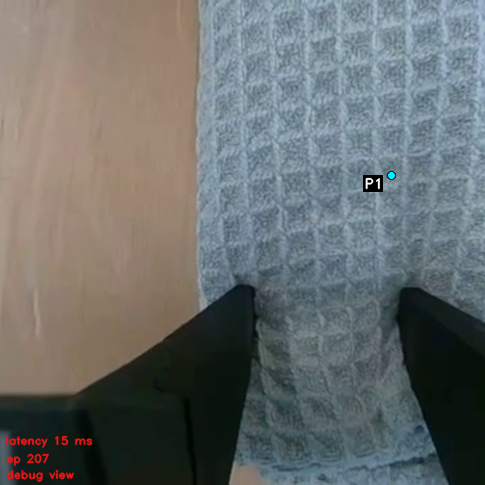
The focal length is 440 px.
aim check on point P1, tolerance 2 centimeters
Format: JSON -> {"estimate": false}
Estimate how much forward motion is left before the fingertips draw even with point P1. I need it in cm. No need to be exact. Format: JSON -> {"estimate_cm": 1}
